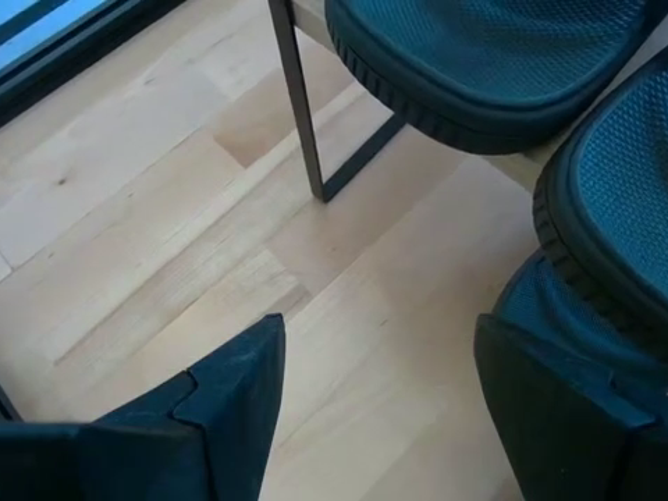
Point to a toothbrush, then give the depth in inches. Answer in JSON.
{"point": null, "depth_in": null}

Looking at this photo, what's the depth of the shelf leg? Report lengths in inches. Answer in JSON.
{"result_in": 7.5}

